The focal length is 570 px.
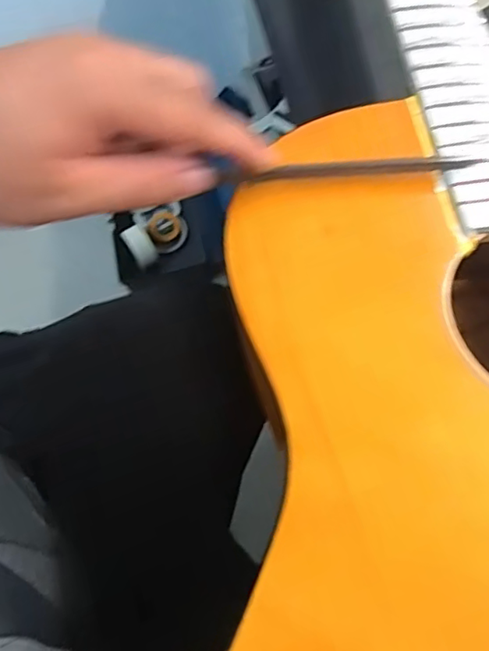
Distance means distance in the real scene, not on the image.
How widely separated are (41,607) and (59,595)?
18 mm

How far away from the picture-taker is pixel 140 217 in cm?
130.9

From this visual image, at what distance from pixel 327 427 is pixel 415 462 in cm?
3.6

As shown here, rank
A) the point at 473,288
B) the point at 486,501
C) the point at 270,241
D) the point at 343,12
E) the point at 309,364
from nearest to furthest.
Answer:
1. the point at 486,501
2. the point at 309,364
3. the point at 270,241
4. the point at 473,288
5. the point at 343,12

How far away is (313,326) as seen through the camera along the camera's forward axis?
24.6 centimetres

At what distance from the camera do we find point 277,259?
26.0 centimetres

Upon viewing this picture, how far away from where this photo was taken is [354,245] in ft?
0.847

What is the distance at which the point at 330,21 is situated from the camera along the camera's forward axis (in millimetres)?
528

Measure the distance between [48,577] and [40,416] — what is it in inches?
7.29

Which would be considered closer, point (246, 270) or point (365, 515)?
point (365, 515)

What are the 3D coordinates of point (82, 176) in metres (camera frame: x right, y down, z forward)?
(-0.064, -0.061, 0.235)

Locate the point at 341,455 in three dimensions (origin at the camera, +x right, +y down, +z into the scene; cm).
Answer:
(3.9, 5.0, 22.4)

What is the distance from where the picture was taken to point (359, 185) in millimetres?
270

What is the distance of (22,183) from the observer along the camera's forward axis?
0.231 meters

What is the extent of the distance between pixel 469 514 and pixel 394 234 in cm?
12.3

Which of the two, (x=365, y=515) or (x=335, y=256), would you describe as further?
(x=335, y=256)

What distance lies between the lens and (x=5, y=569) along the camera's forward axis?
0.360m

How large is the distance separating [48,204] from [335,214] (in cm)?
12.5

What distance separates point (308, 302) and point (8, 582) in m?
0.245

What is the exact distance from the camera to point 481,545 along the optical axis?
20.2cm

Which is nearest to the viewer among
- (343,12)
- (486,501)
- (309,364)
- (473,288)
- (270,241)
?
(486,501)

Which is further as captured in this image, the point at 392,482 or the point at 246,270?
the point at 246,270

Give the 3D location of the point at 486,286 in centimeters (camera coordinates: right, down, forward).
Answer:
(15.0, -2.4, 33.8)
